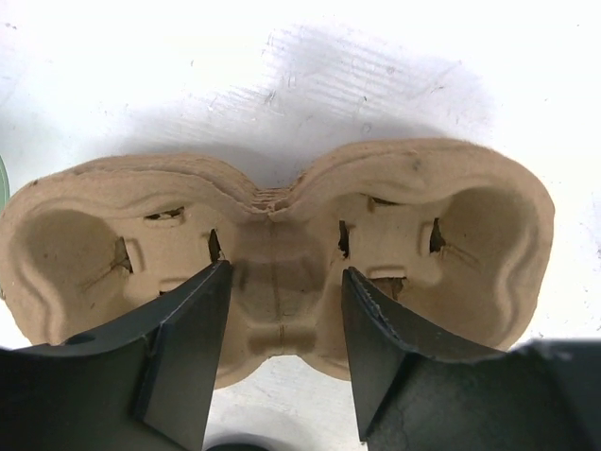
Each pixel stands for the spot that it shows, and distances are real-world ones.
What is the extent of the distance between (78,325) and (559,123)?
0.261m

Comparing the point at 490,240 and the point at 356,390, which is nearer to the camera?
the point at 356,390

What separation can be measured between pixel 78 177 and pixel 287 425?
0.231m

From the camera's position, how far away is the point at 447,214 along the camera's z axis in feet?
0.560

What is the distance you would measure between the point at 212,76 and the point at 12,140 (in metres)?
0.113

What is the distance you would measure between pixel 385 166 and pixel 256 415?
0.223 metres

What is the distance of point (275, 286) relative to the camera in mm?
146

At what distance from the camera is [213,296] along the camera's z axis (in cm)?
12.1

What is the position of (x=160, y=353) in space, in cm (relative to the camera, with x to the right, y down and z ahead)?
(-2.9, 2.7, 7.6)

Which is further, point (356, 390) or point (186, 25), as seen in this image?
point (186, 25)

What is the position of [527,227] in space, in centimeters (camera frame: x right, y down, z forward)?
(8.8, 0.1, 14.3)

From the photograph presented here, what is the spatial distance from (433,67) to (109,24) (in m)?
0.157

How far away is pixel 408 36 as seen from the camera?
0.178m

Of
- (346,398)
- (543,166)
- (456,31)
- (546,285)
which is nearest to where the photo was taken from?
(456,31)

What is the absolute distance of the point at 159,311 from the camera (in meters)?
0.092

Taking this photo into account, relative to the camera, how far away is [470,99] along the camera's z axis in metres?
0.189

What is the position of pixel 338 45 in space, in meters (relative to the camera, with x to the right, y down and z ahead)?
(0.018, -0.086, 0.179)

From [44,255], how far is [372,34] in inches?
7.03

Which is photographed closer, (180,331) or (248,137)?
(180,331)

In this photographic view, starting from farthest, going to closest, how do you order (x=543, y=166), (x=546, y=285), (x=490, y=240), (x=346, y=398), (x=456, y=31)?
(x=346, y=398) > (x=546, y=285) > (x=543, y=166) > (x=456, y=31) > (x=490, y=240)

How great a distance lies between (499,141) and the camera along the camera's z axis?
7.76 inches

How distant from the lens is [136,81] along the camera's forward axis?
18.4 centimetres

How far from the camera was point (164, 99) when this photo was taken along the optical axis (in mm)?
187
